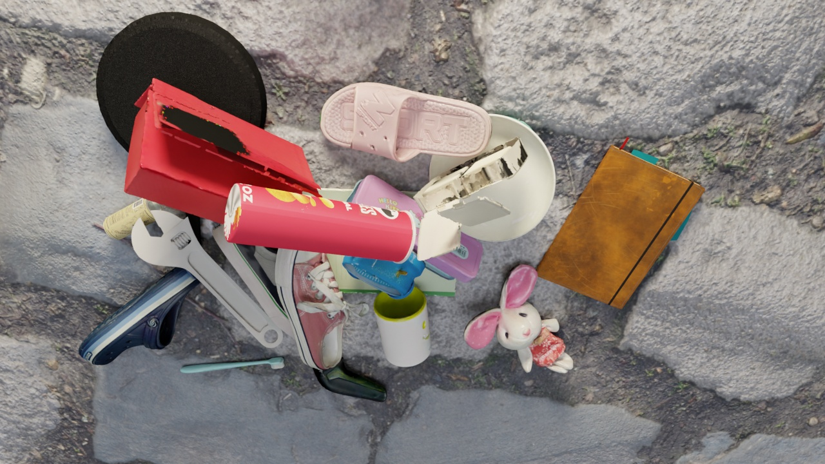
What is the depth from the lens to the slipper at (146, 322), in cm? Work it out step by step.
Opposite edges: (87, 361), (197, 279)
True size across the view ≈ 21.4 cm
Apparent size = √((197 - 87)² + (361 - 279)²) = 137 px
Focal length ≈ 590 px
Distance from the camera = focal length · true size / apparent size = 590 · 21.4 / 137 = 92.2 cm
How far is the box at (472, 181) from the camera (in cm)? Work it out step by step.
Opposite edges: (518, 138), (420, 259)
True size across the view ≈ 19.6 cm
Apparent size = √((518 - 420)² + (259 - 138)²) = 156 px
Distance from the camera = focal length · true size / apparent size = 590 · 19.6 / 156 = 74.1 cm
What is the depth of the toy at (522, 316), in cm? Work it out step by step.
Opposite edges: (464, 339), (562, 339)
True size across the view ≈ 15.9 cm
Apparent size = 562 - 464 = 98 px
Distance from the camera = focal length · true size / apparent size = 590 · 15.9 / 98 = 95.7 cm
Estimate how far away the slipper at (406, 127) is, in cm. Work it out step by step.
Opposite edges: (322, 106), (488, 142)
True size across the view ≈ 22.8 cm
Apparent size = √((488 - 322)² + (142 - 106)²) = 170 px
Distance from the camera = focal length · true size / apparent size = 590 · 22.8 / 170 = 79.1 cm
